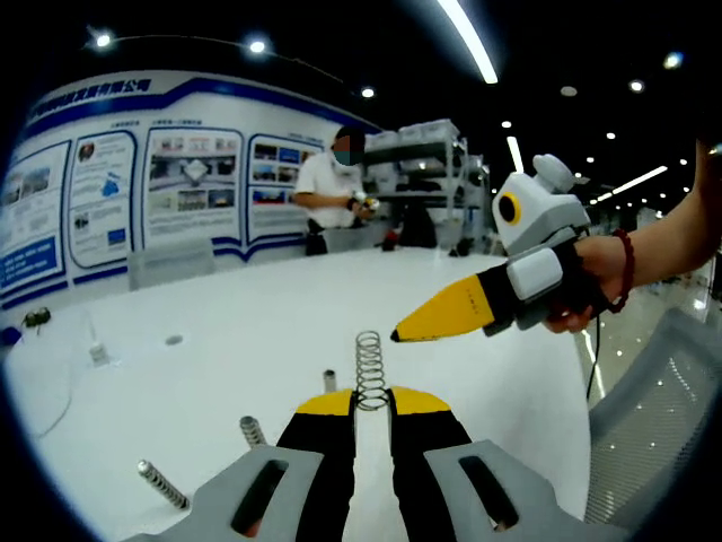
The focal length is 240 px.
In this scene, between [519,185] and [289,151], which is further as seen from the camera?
[289,151]

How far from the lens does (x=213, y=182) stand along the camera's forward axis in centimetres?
168.6

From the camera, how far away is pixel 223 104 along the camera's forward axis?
1509 mm

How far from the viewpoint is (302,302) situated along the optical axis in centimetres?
57.5

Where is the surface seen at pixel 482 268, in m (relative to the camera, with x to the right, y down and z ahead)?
(0.543, -0.040, 1.027)

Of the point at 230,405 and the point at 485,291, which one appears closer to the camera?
the point at 485,291

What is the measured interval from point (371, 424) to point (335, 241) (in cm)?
135.5

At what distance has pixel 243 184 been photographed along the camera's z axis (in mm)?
1920

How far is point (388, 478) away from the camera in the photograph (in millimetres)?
145

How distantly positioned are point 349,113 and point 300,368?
11.114 feet

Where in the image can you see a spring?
(371, 364)

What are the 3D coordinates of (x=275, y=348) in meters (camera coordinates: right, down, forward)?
(-0.144, 0.115, 0.354)

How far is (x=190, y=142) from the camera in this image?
4.572ft

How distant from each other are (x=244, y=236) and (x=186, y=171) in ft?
2.814

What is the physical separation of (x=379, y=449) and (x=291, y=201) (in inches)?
100.22

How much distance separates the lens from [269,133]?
1.980 m

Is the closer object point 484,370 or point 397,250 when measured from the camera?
point 484,370

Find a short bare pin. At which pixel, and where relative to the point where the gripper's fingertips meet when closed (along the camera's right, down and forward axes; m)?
(329,381), offset (-0.037, 0.038, 0.091)

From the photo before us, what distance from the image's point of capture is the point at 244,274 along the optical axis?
858mm
